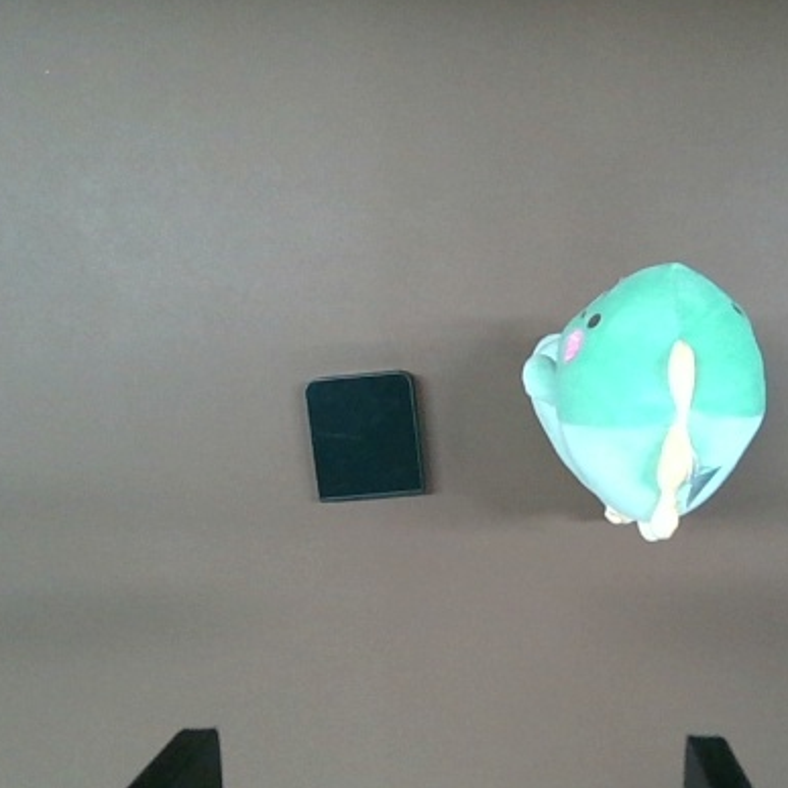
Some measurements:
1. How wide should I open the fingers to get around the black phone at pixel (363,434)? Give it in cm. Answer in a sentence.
In reality, the black phone at pixel (363,434) is 7.4 cm wide.
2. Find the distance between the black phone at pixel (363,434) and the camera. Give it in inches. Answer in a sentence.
The black phone at pixel (363,434) sits 21.1 in from the camera.
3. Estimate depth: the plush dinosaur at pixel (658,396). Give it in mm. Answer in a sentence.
The range from the camera to the plush dinosaur at pixel (658,396) is 355 mm.
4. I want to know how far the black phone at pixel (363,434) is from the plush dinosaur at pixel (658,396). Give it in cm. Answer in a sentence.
As the crow flies, the black phone at pixel (363,434) to the plush dinosaur at pixel (658,396) is 24.7 cm.
